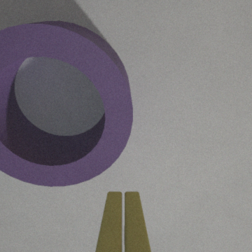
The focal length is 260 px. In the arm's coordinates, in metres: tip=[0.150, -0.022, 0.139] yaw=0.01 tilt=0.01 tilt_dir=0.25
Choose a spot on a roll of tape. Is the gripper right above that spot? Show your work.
Roll of tape: at (12, 129)
Where the gripper would land: (121, 117)
Offset right in the image ≈ -0.082 m
Offset up in the image ≈ -0.018 m
Image right, in the arm's axes = (cos(yaw), sin(yaw)) = (cos(0.01), sin(0.01)) = (1.000, 0.010)
Image up, in the arm's axes = (-sin(yaw), cos(yaw)) = (-0.010, 1.000)
Move = offset right × image right + offset up × image up = -0.082 × (1.000, 0.010) + (-0.018) × (-0.010, 1.000) = (-0.082, -0.019) m
Target = tip + move = (0.150, -0.022) + (-0.082, -0.019) = (0.068, -0.041) m
Length of the move = √((-0.082)² + (-0.019)²) = 0.084 m
Lined up (within 0.02 m)? 0.084 ≥ 0.02, so no
